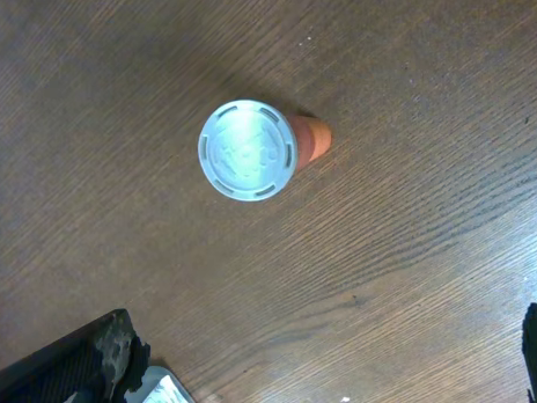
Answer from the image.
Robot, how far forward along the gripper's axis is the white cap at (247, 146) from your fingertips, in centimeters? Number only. 5.0
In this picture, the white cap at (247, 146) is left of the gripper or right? left
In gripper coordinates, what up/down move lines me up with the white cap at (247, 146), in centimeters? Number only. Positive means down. -3.3
